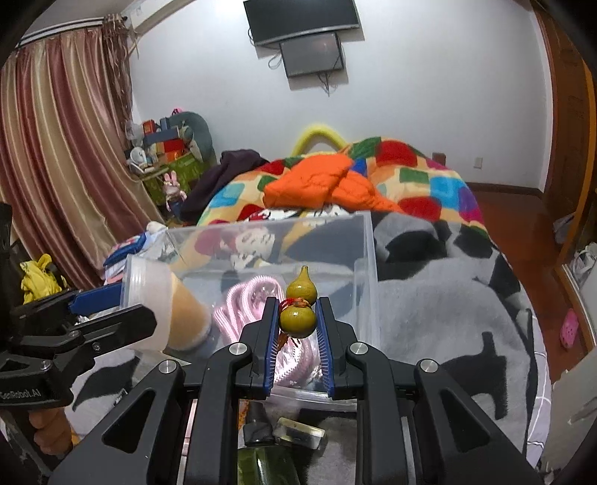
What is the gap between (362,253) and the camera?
0.772ft

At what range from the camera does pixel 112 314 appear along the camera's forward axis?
0.289ft

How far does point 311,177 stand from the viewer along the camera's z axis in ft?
1.491

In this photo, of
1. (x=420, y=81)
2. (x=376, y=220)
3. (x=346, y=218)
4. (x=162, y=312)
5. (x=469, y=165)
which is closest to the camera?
(x=162, y=312)

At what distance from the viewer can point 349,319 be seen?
8.28 inches

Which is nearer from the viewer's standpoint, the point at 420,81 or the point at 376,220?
the point at 376,220

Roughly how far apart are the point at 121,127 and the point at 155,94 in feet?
1.409

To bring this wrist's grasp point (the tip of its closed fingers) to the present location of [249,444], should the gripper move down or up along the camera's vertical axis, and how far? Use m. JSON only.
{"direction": "down", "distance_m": 0.095}

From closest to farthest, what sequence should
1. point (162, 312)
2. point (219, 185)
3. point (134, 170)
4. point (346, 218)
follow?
point (162, 312), point (346, 218), point (219, 185), point (134, 170)

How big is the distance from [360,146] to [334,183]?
514 mm

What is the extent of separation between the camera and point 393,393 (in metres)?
0.055

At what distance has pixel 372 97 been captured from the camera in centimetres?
129.9

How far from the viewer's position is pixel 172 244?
0.285 m

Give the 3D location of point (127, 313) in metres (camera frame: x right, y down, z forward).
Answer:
(-0.087, 0.034, 0.094)

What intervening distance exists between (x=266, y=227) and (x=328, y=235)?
0.208 ft

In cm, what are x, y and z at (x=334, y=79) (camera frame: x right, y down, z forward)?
(28.2, -116.6, 127.2)

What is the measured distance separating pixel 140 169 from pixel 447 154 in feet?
8.202

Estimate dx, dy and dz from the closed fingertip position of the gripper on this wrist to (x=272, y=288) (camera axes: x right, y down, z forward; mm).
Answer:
(-23, 4, 95)

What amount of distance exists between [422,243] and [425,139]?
1.490 m

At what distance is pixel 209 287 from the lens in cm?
28.3

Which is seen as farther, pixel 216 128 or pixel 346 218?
pixel 216 128

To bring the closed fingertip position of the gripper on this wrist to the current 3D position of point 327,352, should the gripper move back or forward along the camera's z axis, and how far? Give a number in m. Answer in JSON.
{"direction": "back", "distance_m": 0.049}

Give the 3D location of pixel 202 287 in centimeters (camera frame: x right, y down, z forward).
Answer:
(-12.2, 5.2, 28.7)

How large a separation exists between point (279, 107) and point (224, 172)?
3.156ft

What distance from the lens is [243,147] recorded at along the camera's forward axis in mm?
1753

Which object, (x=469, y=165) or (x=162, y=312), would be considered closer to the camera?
(x=162, y=312)

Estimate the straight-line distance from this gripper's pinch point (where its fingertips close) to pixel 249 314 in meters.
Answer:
0.091
